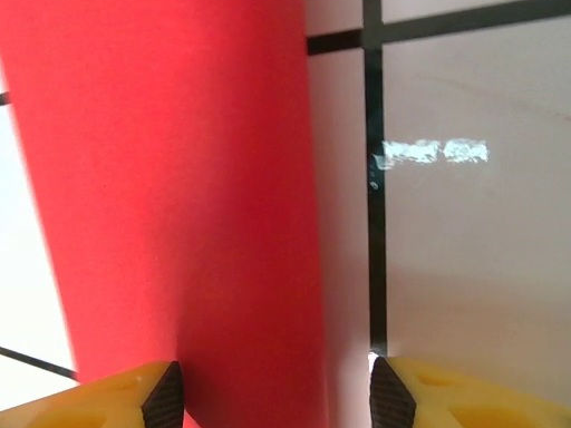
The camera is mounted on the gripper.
(1) How much more remote from the camera is the point at (98, 96) than the point at (522, 406)?
Solution: Something like 1.5 inches.
(2) How much more remote from the camera is the point at (65, 164) than the red paper located at (168, 171)?
Solution: Something like 0.9 inches.
(3) Determine whether the point at (204, 143) is located at a distance greater than 7 inches from the camera.
Solution: nope
(4) Where along the depth axis is the point at (148, 275), counting from the camera?
Solution: I'd say 4.3 inches.
(5) is the point at (276, 117) closer than 2 inches to the camera
Solution: nope
